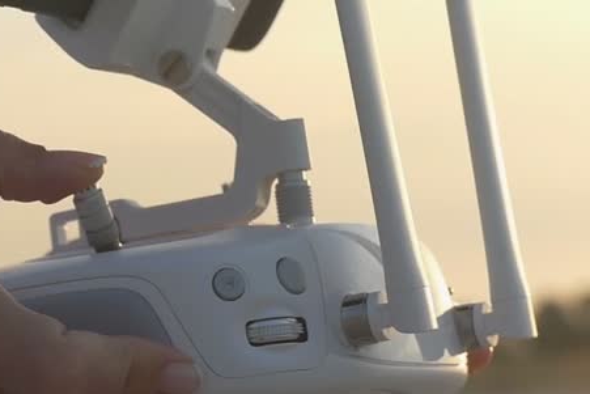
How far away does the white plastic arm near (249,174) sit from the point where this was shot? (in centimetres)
Close to 61 cm.

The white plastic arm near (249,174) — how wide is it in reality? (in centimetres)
I'd estimate 5 cm.

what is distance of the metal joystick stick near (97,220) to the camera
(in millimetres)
Close to 572 mm.

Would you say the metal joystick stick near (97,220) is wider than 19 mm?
no

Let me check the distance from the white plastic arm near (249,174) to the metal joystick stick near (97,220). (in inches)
They're about 2 in apart.

